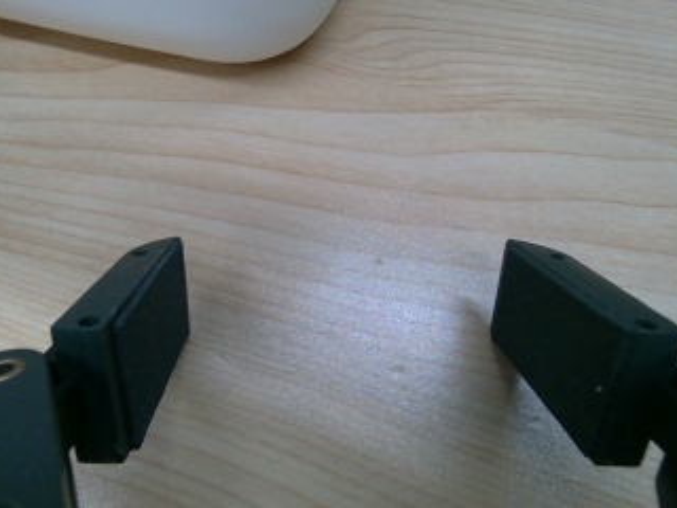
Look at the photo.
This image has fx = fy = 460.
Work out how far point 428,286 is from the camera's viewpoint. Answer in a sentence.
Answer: I'd estimate 110 mm.
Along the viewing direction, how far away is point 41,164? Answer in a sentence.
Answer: The camera is 119 mm from point 41,164.
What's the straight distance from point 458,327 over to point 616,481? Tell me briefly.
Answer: Best guess: 40 mm.
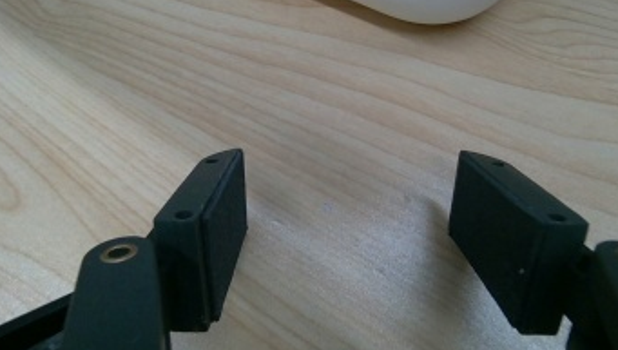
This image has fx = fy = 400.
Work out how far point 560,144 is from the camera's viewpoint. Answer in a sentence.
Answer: I'd estimate 117 mm.
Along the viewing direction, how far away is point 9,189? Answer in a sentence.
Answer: The camera is 114 mm from point 9,189.
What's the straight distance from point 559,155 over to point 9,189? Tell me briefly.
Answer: Best guess: 161 mm.
